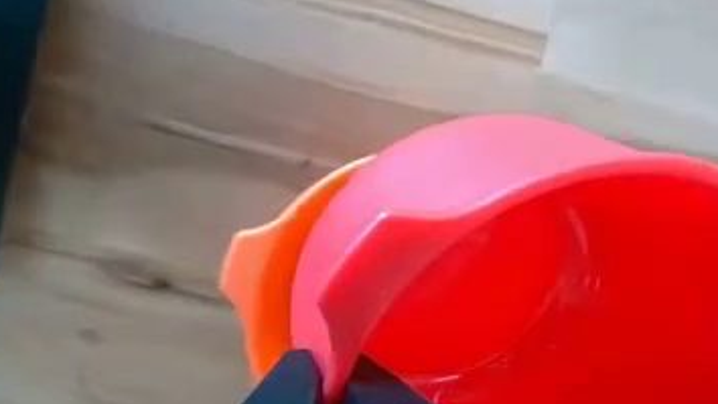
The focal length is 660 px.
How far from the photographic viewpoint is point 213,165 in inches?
8.19

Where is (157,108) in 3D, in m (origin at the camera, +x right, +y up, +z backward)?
(-0.064, 0.029, -0.205)

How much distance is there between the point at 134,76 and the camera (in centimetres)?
20.4

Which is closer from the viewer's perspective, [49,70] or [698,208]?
[698,208]

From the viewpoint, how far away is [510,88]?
8.71 inches

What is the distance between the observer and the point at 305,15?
21.1 cm

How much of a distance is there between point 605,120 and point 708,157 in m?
0.037

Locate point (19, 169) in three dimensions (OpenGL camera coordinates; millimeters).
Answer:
(-109, 11, -199)

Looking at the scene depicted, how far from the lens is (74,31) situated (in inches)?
7.89

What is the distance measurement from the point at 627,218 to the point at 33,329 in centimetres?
17.6

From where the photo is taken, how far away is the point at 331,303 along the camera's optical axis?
0.323 ft

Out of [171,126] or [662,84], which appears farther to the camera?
[662,84]

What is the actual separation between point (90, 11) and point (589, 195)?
6.08 inches

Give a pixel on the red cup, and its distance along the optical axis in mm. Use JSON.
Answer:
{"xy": [568, 344], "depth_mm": 146}

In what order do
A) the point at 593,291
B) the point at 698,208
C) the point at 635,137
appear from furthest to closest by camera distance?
1. the point at 635,137
2. the point at 593,291
3. the point at 698,208

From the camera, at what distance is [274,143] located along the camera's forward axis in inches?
8.30

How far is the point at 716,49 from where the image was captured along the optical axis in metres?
0.231

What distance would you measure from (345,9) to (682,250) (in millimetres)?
126
